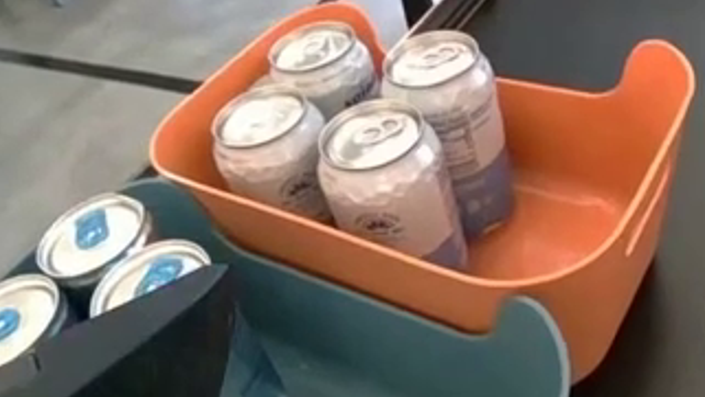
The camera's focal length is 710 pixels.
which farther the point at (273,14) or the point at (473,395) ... point at (273,14)
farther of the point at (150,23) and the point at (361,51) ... point at (150,23)
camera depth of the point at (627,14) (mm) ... 614
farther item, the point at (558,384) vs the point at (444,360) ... point at (444,360)
